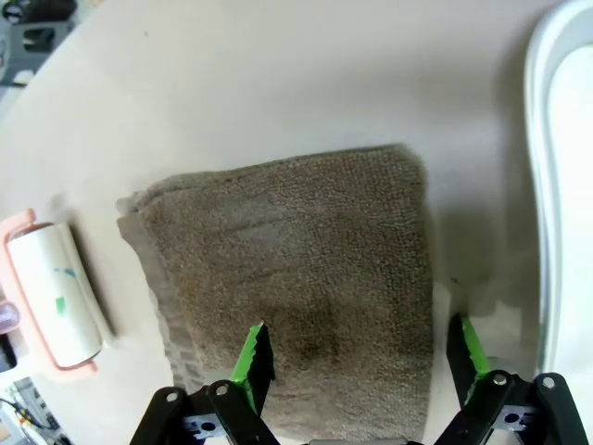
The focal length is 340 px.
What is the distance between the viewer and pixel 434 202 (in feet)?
0.40

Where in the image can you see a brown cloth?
[296, 241]

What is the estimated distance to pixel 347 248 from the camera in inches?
5.29

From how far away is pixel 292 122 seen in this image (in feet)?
0.45

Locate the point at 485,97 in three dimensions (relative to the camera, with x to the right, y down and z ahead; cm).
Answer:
(7.2, -5.0, 10.4)

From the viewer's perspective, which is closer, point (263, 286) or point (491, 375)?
point (491, 375)

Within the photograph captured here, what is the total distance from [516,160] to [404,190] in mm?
46

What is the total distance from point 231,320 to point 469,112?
0.14 m

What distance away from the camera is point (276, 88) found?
135 mm

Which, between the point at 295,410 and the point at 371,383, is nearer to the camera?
the point at 371,383

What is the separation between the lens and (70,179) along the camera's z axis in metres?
0.21

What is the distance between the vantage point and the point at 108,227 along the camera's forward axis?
0.677 feet

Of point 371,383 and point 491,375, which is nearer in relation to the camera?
point 491,375

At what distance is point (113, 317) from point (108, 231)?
0.250ft

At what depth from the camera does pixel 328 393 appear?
161 mm

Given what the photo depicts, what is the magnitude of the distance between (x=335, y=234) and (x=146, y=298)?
0.474ft

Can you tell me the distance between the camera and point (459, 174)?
4.59 inches

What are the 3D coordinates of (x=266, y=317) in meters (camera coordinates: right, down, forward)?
(-0.012, 0.041, 0.161)
